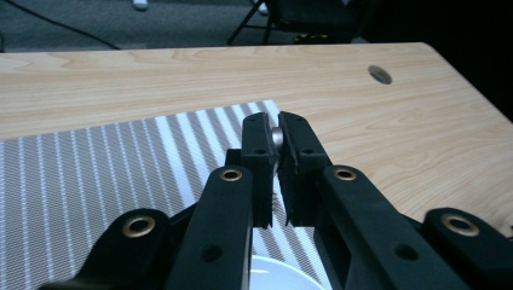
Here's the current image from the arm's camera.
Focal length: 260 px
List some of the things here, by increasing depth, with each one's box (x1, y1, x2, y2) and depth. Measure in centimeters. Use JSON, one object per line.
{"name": "gray striped placemat", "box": [0, 100, 330, 290], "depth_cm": 21.7}
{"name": "black folding chair", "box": [227, 0, 381, 45], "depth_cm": 108.0}

